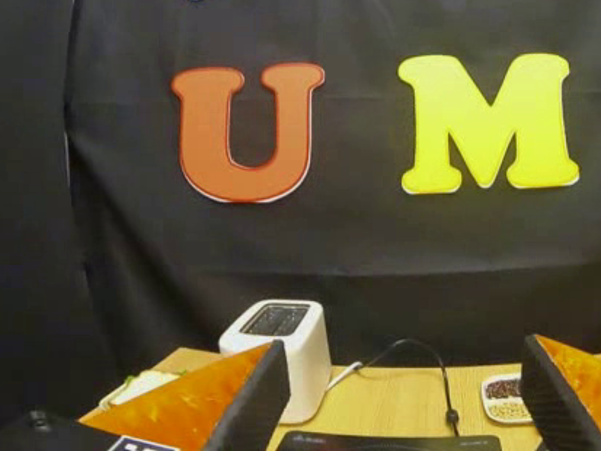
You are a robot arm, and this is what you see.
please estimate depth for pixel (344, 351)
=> Roughly 91 centimetres.
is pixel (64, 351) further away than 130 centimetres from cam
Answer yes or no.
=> No.
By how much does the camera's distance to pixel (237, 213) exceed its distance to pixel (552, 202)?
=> Roughly 14 centimetres.
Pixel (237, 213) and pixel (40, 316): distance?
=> Roughly 50 centimetres.
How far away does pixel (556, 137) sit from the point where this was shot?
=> Roughly 76 centimetres.
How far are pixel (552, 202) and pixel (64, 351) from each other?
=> Roughly 104 centimetres.
